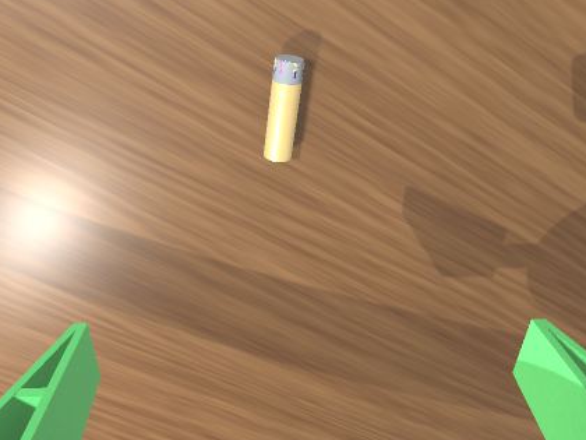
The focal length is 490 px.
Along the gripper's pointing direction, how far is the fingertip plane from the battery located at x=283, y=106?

Roughly 21 cm

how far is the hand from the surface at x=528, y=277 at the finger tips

Roughly 34 cm

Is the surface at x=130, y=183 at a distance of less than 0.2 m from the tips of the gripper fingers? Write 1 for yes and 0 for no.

0

